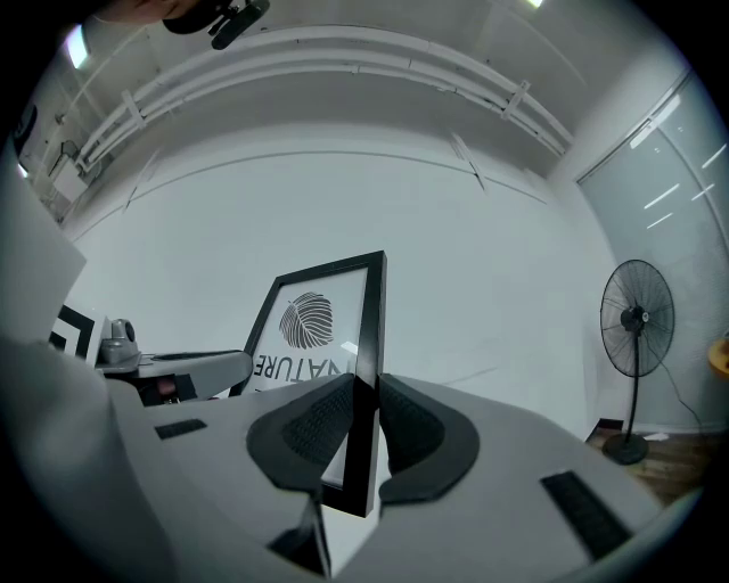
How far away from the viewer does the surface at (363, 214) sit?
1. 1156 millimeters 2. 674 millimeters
2
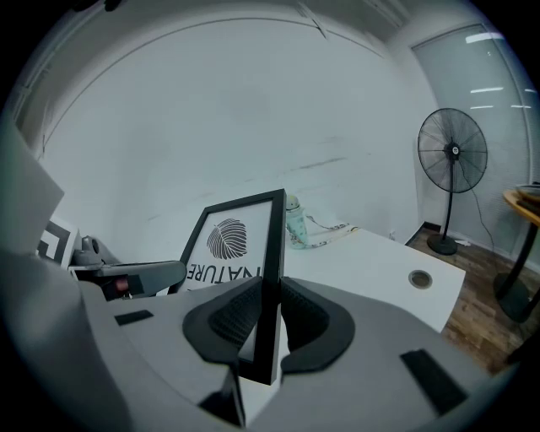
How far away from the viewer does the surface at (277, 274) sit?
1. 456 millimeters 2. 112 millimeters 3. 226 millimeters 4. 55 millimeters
2
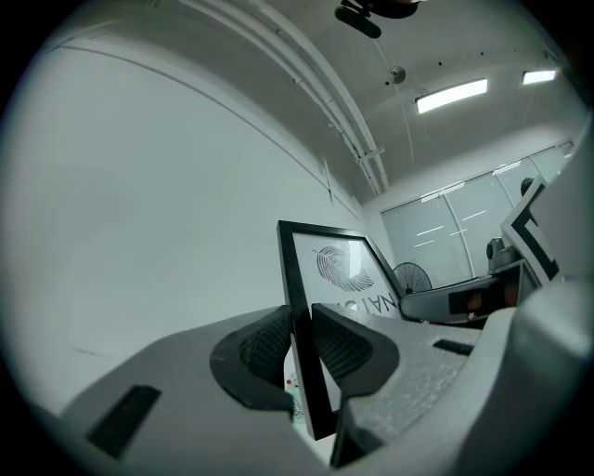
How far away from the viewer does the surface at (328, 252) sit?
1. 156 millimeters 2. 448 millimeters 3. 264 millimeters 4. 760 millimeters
1
